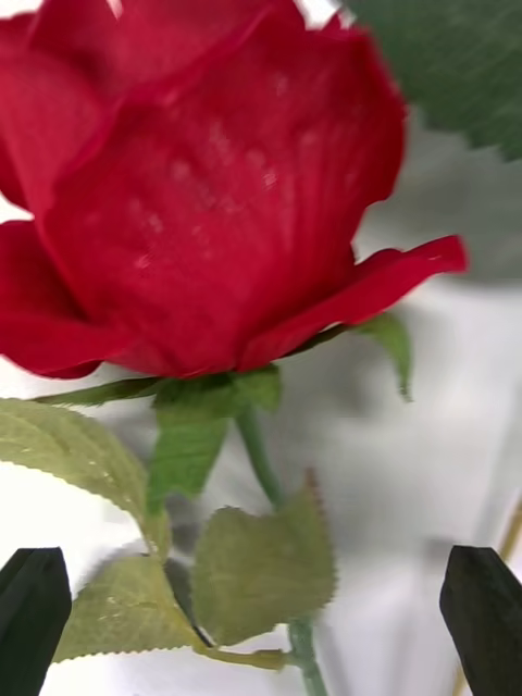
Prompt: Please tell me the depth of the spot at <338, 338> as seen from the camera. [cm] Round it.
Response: The spot at <338, 338> sits about 12 centimetres away.

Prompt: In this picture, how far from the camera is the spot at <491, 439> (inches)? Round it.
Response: About 5 inches from the camera.

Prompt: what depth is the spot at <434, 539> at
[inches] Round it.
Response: The depth is 5 inches.

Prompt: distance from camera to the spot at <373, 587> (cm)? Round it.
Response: Depth: 12 centimetres.

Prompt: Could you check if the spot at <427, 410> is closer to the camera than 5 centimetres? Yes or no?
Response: No.

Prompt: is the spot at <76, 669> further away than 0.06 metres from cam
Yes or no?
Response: Yes.

